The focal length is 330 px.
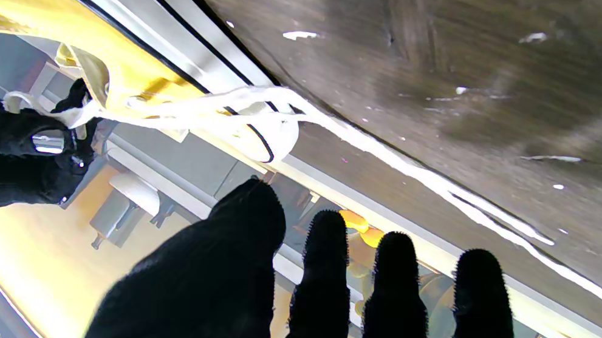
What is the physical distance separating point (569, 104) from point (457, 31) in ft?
0.114

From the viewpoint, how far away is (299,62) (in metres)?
0.162

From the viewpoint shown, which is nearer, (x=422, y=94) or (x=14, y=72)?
(x=422, y=94)

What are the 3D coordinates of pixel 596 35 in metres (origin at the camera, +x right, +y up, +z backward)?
(0.057, 0.026, -0.062)

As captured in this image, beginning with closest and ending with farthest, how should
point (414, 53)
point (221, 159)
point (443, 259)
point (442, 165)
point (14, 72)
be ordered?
point (414, 53) → point (442, 165) → point (443, 259) → point (221, 159) → point (14, 72)

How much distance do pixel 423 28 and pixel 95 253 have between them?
70.7 centimetres

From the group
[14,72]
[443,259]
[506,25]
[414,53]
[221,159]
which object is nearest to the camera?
[506,25]

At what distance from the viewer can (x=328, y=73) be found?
15.6 cm

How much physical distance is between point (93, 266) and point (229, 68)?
0.599 meters

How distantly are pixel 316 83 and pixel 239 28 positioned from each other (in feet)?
0.151

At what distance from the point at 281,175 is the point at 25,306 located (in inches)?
21.36

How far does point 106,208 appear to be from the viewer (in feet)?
2.146

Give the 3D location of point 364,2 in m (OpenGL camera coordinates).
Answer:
(0.018, 0.046, -0.094)

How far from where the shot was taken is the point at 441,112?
0.128 m

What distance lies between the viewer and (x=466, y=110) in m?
0.115

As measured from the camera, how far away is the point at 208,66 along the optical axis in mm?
180

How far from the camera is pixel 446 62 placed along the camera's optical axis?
9.7cm

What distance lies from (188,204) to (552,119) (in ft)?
1.949

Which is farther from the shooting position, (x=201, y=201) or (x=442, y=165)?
(x=201, y=201)

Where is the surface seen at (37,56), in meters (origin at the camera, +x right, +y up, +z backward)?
(-0.670, 0.286, -0.879)

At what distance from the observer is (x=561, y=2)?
6.0 centimetres

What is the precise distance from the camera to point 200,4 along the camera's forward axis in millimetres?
159

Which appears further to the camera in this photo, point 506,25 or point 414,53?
point 414,53
